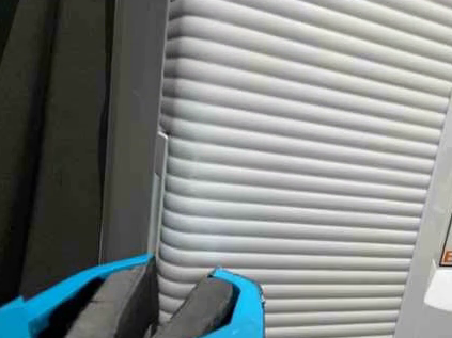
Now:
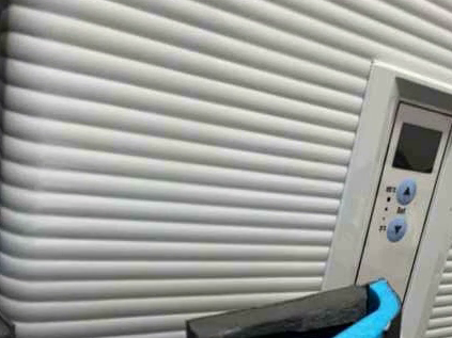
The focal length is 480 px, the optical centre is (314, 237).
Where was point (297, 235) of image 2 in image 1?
[401, 162]
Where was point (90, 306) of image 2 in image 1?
[229, 212]
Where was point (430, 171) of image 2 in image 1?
out of view
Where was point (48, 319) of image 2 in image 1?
[197, 220]
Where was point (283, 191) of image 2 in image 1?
[391, 119]
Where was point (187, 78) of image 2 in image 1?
[315, 9]
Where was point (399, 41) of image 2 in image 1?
out of view
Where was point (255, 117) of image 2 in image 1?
[369, 47]
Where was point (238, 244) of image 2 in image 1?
[350, 167]
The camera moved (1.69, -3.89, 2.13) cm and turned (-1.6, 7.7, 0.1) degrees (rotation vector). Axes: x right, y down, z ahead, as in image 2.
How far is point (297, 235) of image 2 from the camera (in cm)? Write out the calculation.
Match in image 1: (401, 162)
Lens distortion: small
With the camera's turn undone = (401, 162) rotated by (1.6, -7.7, -0.1) degrees = (336, 149)
Disparity in y = 149 - 235 = -86 px
Pixels from centre = 149 - 237 = -88 px
Depth = (focal length * move down - pixels from centre * move ahead) / disparity = (480 * (-3.89) - (-88) * 2.13) / (-86) = (-1867.2 - (-187.44)) / (-86) = -1679.76 / (-86) = 19.5 cm
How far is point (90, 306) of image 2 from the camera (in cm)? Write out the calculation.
Match in image 1: (229, 212)
Lens distortion: small
With the camera's turn undone = (229, 212) rotated by (1.6, -7.7, -0.1) degrees = (160, 198)
Disparity in y = 198 - 306 = -108 px
Pixels from centre = 198 - 237 = -39 px
Depth = (focal length * move down - pixels from centre * move ahead) / disparity = (480 * (-3.89) - (-39) * 2.13) / (-108) = (-1867.2 - (-83.07)) / (-108) = -1784.13 / (-108) = 16.5 cm
